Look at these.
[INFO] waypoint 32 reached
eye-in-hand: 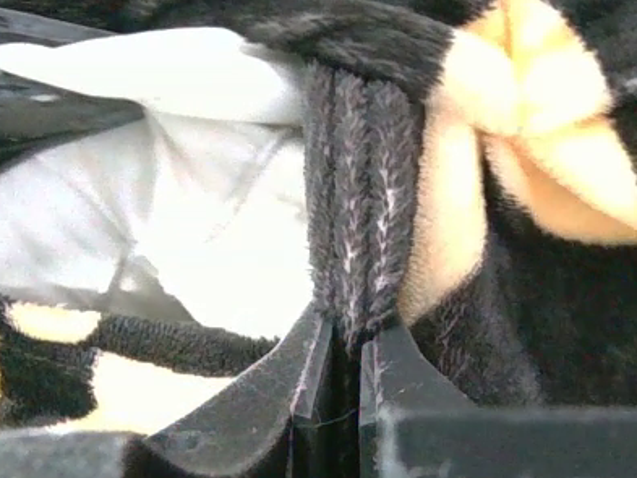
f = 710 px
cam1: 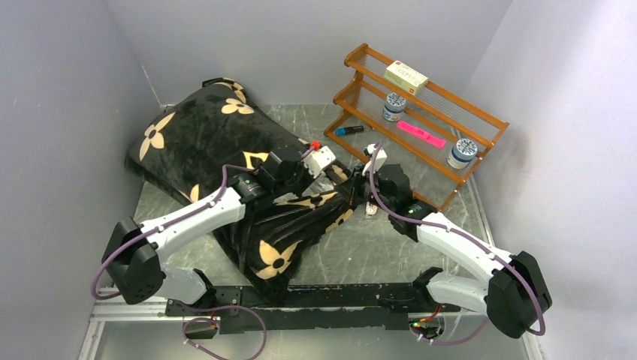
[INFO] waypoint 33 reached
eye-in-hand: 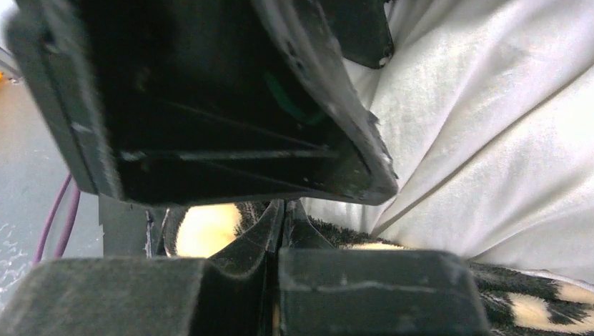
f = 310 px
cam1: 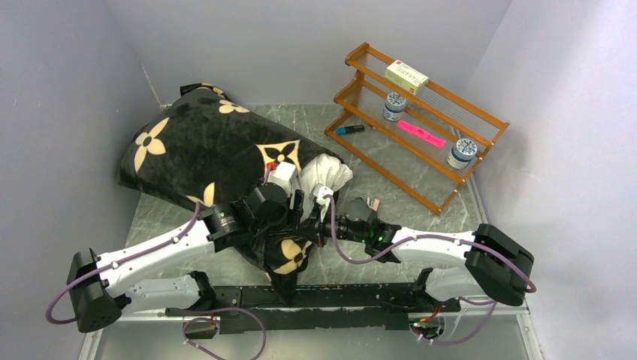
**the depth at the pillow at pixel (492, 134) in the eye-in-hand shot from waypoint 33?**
Estimated at 11cm.

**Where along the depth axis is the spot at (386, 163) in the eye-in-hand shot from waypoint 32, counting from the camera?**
Looks like 13cm.

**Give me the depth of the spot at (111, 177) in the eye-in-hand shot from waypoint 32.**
Estimated at 17cm.

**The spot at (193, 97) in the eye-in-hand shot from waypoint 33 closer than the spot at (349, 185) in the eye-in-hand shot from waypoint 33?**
yes

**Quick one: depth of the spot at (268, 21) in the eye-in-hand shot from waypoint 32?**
The spot at (268, 21) in the eye-in-hand shot from waypoint 32 sits about 15cm away.

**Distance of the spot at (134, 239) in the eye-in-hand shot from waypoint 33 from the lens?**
The spot at (134, 239) in the eye-in-hand shot from waypoint 33 sits about 33cm away.

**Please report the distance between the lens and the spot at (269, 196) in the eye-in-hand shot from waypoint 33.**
I'd say 9cm.

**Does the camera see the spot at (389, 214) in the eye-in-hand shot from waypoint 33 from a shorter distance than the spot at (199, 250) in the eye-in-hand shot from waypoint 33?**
yes

